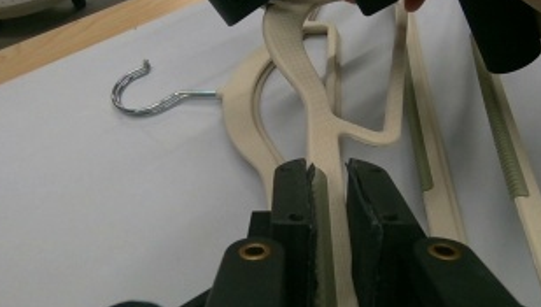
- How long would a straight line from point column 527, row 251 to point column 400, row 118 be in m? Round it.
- About 0.10 meters.
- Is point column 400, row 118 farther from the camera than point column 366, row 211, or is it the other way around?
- Point column 400, row 118.
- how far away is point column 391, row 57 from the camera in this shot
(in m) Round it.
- About 0.27 meters.
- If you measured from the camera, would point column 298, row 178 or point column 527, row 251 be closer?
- Point column 298, row 178.
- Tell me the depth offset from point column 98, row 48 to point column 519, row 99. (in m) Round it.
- About -0.09 meters.
